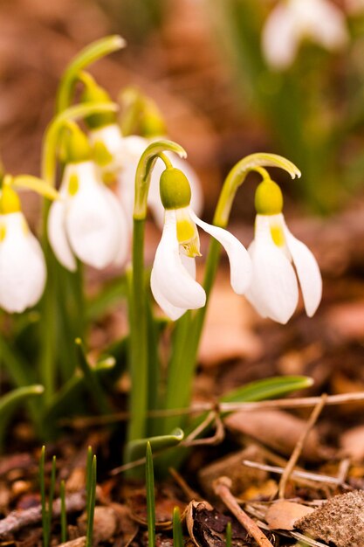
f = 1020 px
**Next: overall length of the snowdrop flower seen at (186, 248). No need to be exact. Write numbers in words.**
One inch.

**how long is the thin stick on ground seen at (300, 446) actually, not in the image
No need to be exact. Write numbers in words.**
One inch.

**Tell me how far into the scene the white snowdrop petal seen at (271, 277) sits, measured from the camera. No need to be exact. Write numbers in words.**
Seven inches.

